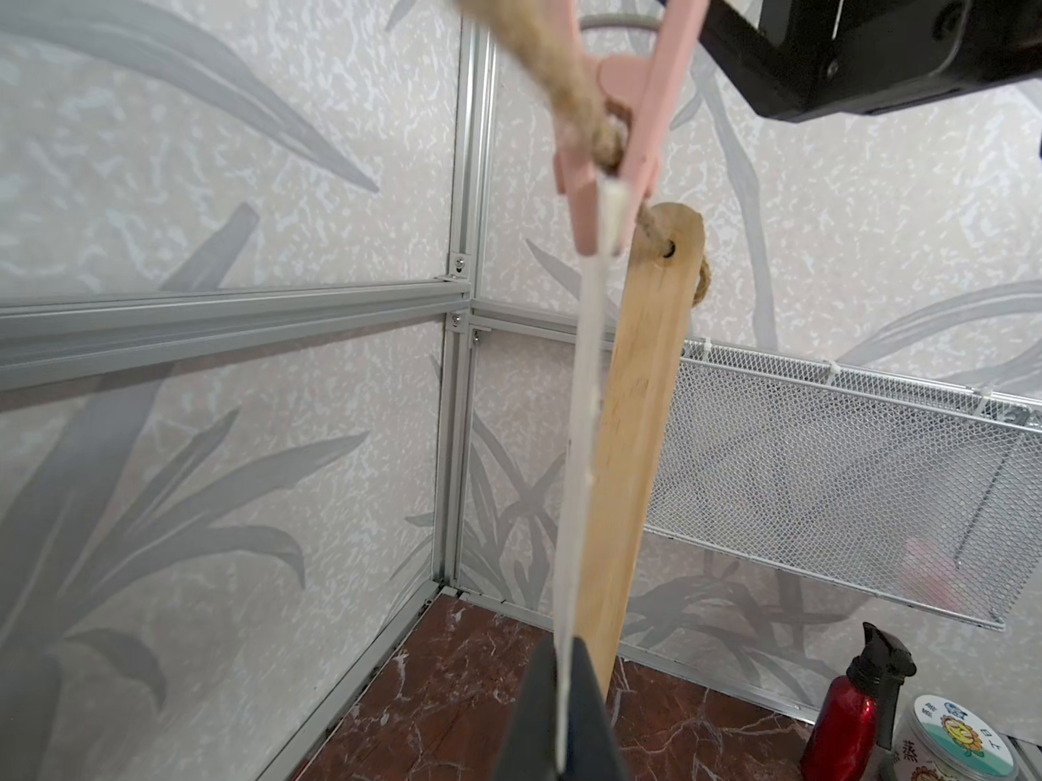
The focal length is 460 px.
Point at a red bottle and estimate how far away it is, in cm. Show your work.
Pixel: (856, 719)
Endpoints: (824, 702), (892, 729)
Apparent size = sqrt((892 - 824)^2 + (729 - 702)^2) = 73 px
Physical size ≈ 6.4 cm
Depth = focal length * physical size / apparent size = 460 * 6.4 / 73 = 40.3 cm
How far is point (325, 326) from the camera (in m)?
0.354
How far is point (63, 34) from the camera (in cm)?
20.8
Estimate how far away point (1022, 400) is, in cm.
45.0
